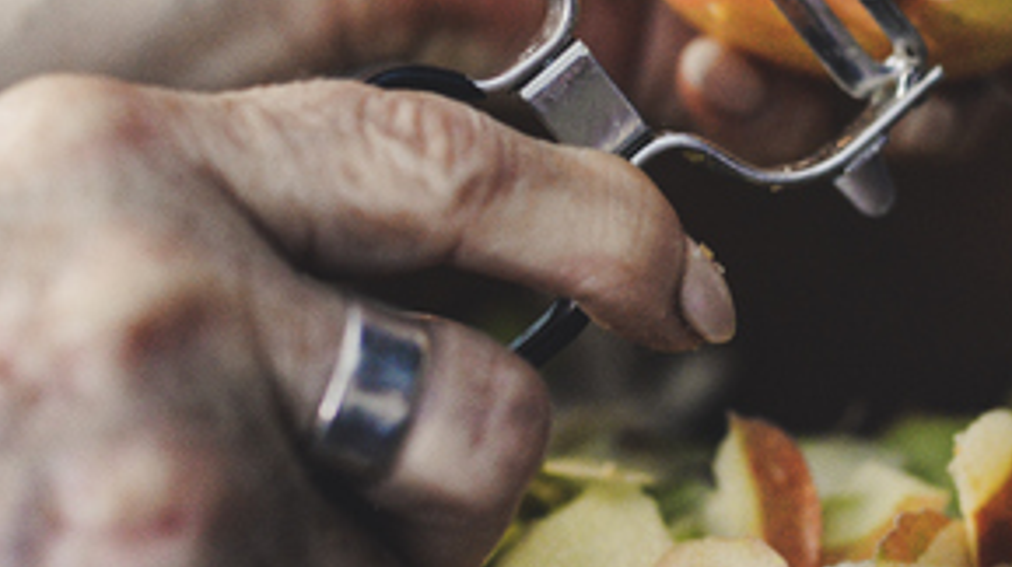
> Longest side of the ring on finger located at 369,397 — how long?
approx. 2.0 centimeters
> The ring on finger located at 369,397 — depth?
approx. 20.3 centimeters
